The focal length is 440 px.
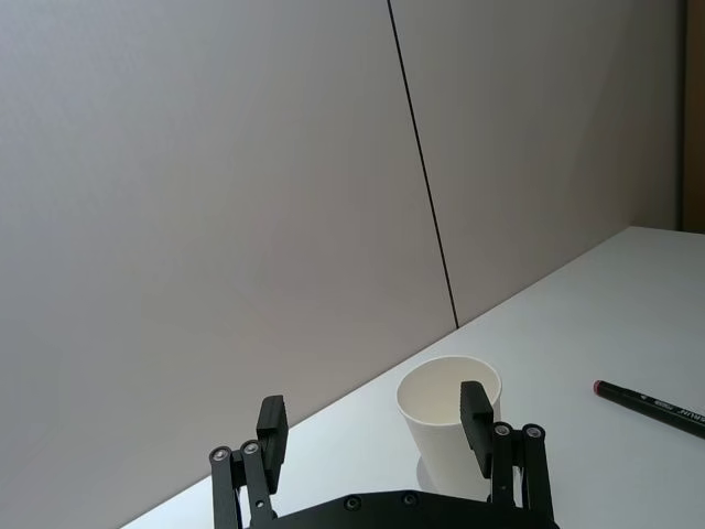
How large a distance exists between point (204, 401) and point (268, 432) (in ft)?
1.111

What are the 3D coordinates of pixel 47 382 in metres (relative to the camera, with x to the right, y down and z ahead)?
(-0.279, 0.114, 0.392)

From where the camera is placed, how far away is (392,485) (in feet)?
1.353

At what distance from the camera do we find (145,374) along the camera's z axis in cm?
43.4

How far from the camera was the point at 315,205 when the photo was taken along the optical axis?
1.608 feet

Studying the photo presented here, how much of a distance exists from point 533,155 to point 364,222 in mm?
296

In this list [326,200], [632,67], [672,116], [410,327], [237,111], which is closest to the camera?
[237,111]

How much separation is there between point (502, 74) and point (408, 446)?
48.2 cm

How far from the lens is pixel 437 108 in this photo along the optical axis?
541mm

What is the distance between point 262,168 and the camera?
45.3 cm

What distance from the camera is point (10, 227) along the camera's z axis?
35.9cm

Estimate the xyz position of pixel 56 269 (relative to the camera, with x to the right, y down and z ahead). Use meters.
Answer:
(-0.262, 0.010, 0.380)

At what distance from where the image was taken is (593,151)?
0.698 m

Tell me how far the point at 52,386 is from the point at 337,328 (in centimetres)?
29.4

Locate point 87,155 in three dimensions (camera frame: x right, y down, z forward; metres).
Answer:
(-0.233, -0.089, 0.376)

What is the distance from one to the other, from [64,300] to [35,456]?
0.492ft

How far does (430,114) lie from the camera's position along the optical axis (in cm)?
53.8

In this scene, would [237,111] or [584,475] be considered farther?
[237,111]

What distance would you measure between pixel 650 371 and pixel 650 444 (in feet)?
0.349

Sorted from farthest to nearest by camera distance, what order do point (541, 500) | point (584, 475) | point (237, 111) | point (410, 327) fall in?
point (410, 327) → point (237, 111) → point (584, 475) → point (541, 500)

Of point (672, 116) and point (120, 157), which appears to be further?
point (672, 116)

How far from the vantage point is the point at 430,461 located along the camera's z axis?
34.1 cm
